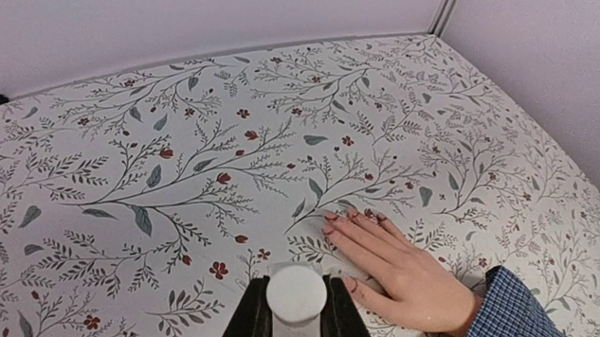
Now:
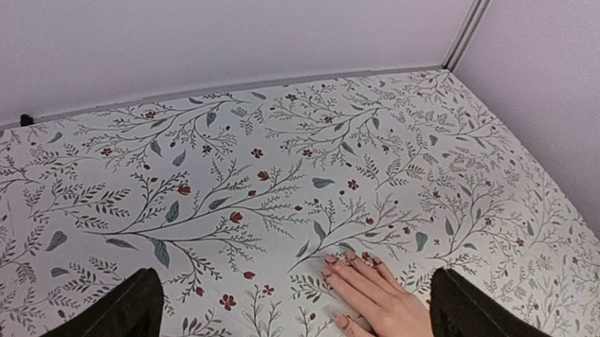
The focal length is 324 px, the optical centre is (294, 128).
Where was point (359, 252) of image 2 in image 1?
[361, 209]
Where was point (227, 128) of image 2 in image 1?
[211, 91]
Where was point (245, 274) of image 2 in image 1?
[237, 239]
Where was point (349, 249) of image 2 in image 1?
[349, 206]
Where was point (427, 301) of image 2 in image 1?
[440, 258]
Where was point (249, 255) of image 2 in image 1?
[240, 217]
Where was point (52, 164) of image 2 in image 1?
[27, 138]
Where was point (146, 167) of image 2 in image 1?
[125, 133]
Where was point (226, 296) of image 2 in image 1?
[216, 264]
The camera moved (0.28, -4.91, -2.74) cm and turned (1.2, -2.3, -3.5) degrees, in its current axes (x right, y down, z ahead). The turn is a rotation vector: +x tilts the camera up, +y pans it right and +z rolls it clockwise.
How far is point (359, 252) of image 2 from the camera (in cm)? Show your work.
In image 1: (361, 209)
Lens distortion: too large to triangulate
Estimated depth: about 37.2 cm
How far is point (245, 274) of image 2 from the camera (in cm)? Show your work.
In image 1: (237, 239)
Lens distortion: too large to triangulate
Estimated depth: about 32.3 cm
